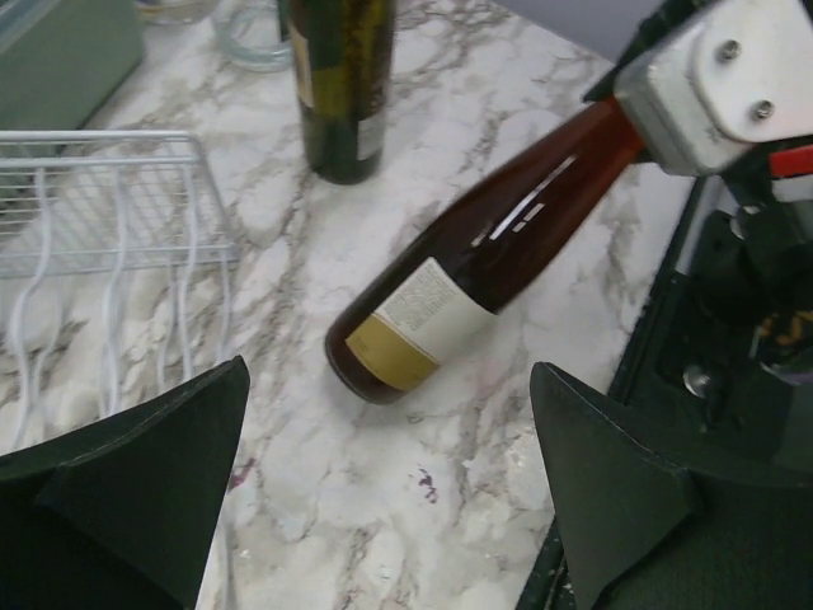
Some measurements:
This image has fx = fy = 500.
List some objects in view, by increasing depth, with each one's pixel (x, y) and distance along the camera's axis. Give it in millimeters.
dark green glass bottle: [342, 48], 328 mm
white wire rack: [108, 205], 421 mm
clear glass cup: [253, 34], 522 mm

